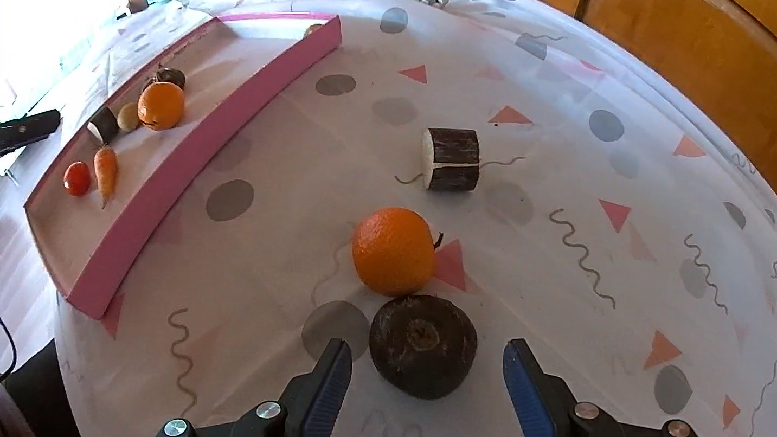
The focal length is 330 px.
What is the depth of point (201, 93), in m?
0.21
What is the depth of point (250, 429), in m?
0.07
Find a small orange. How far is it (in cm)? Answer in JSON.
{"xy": [393, 245], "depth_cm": 13.2}
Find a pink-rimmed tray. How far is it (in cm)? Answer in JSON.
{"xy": [239, 59], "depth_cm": 24.0}
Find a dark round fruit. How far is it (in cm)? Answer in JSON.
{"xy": [423, 341], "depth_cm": 12.6}
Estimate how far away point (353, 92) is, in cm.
22.0
